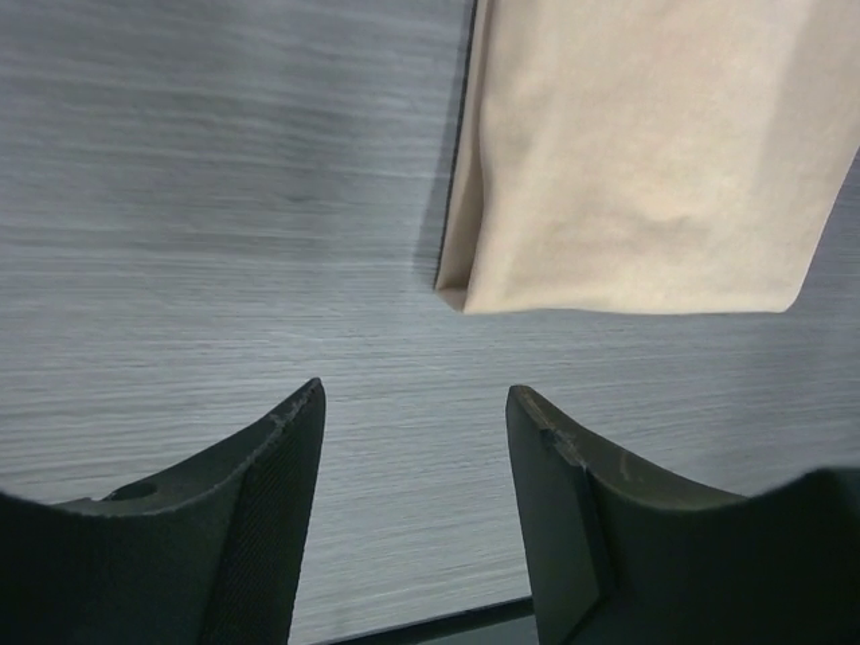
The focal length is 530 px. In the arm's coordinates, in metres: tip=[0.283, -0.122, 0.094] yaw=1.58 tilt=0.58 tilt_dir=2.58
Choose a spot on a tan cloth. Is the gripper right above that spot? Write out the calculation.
Tan cloth: pixel (659, 148)
Spot straight below the gripper: (358, 300)
Gap right in the picture ≈ 0.132 m
Gap up in the picture ≈ 0.058 m
Picture right, in the arm's axes = (cos(yaw), sin(yaw)) = (cos(1.58), sin(1.58)) = (-0.009, 1.000)
Picture up, in the arm's axes = (-sin(yaw), cos(yaw)) = (-1.000, -0.009)
Move = gap right · picture right + gap up · picture up = 0.132 · (-0.009, 1.000) + 0.058 · (-1.000, -0.009) = (-0.059, 0.131) m
New position = tip + move = (0.283, -0.122) + (-0.059, 0.131) = (0.224, 0.009) m
Length of the move = √((-0.059)² + 0.131²) = 0.144 m
Lined up (within 0.02 m)? 0.144 ≥ 0.02, so no
